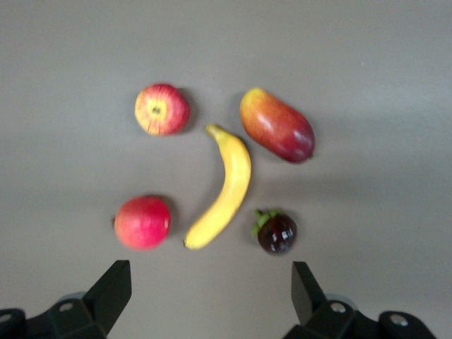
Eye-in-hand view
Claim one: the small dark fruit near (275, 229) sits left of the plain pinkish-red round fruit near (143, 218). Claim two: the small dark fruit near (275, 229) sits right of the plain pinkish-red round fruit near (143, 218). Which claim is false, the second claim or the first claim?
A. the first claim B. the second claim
A.
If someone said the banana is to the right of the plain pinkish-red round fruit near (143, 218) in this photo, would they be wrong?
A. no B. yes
A.
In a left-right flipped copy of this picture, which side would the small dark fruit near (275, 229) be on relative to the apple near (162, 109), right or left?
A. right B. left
B.
